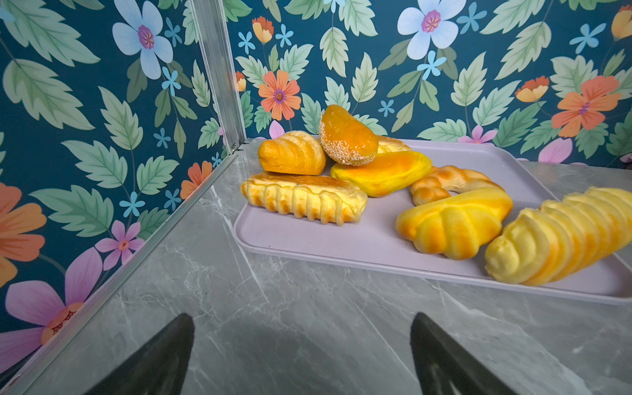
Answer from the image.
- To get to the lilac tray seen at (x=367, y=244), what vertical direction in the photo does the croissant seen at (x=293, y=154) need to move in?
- down
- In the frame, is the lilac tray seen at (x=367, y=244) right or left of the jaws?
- right
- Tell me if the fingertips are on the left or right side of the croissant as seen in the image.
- right
